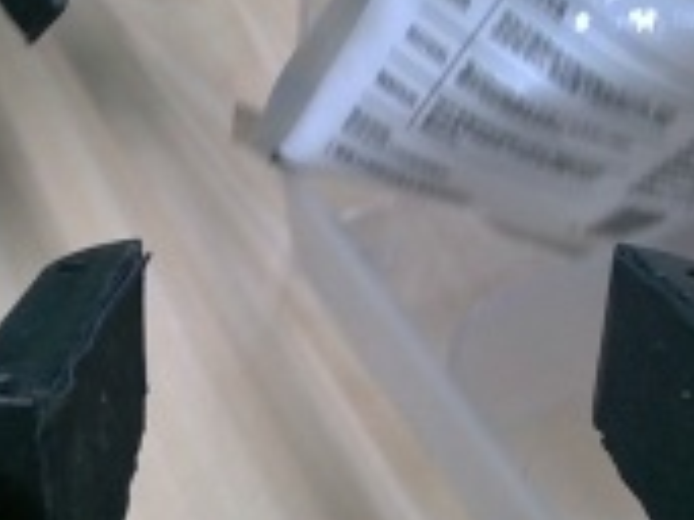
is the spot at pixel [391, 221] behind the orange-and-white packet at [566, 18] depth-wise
yep
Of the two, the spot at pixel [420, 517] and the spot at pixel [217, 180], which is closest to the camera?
the spot at pixel [420, 517]
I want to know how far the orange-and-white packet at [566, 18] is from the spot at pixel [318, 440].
11.8 centimeters
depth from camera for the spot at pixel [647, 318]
9.3 centimeters
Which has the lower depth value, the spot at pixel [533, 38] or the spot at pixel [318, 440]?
the spot at pixel [533, 38]
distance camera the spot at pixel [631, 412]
9.6 centimeters
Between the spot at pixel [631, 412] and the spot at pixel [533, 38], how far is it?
9.1 centimeters
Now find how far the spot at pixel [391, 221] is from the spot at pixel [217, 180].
5.6 centimeters
